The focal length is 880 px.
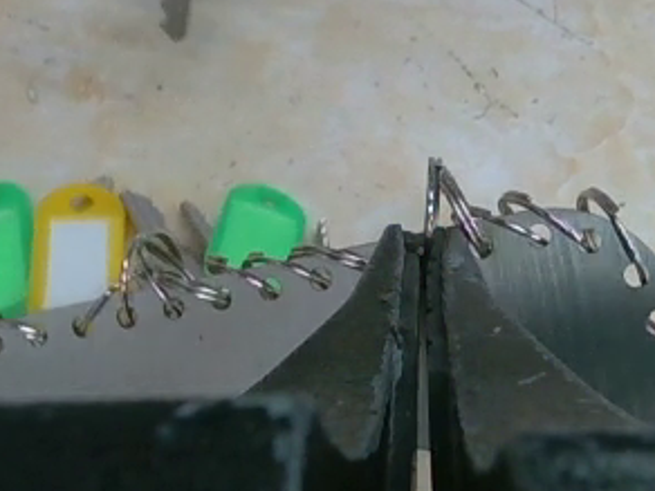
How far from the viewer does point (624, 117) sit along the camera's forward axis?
0.833ft

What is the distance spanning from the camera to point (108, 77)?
10.46 inches

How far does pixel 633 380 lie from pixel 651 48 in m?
0.15

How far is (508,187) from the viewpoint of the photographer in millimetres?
243

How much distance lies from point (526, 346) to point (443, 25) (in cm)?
19.8

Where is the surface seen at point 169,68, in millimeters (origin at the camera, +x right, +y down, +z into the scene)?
(-48, -54, 267)

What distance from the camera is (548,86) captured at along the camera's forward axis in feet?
0.85

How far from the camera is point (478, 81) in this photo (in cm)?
26.2

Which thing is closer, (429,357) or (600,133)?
(429,357)

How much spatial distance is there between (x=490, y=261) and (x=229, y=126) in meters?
0.12

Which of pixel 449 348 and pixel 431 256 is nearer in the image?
pixel 449 348

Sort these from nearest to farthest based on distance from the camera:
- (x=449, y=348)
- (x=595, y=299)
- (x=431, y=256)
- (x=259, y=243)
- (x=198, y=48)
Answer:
(x=449, y=348) → (x=431, y=256) → (x=595, y=299) → (x=259, y=243) → (x=198, y=48)

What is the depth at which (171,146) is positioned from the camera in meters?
0.25

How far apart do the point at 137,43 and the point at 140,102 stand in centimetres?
2.3

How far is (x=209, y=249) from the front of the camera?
8.95 inches

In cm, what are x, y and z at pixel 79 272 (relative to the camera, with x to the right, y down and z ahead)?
(-6.0, 0.6, 22.4)

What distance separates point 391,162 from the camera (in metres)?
0.25

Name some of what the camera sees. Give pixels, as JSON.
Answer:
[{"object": "keyring", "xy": [557, 297]}]
